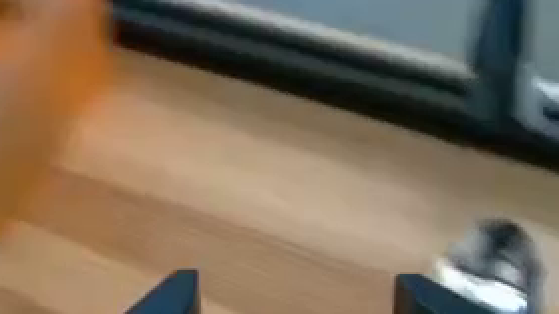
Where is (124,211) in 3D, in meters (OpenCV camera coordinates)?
(-0.063, 0.022, 0.257)

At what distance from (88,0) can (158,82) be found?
2.08 inches

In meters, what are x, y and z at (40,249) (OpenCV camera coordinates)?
(-0.095, 0.037, 0.249)

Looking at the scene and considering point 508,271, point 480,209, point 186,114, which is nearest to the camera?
point 508,271

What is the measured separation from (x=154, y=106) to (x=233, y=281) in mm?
95

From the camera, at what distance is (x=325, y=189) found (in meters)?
0.256

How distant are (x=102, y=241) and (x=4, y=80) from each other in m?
0.072

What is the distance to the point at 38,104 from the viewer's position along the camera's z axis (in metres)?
0.244

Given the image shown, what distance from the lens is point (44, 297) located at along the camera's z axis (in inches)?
9.32

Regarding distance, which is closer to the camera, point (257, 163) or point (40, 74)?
point (40, 74)

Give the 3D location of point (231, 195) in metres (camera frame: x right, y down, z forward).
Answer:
(-0.019, 0.016, 0.258)

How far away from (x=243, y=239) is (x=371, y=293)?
52 mm

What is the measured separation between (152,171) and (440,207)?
0.117 meters

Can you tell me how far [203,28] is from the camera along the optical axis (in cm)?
29.5

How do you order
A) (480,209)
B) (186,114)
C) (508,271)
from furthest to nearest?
(186,114) → (480,209) → (508,271)

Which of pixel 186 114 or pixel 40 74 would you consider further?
pixel 186 114

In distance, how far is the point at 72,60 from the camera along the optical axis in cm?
25.8

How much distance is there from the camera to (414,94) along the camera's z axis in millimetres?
263

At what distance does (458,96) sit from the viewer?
0.263 m

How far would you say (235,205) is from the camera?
0.255m

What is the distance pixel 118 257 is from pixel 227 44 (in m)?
0.105

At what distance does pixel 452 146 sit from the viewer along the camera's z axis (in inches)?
10.39

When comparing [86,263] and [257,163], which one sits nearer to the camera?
[86,263]
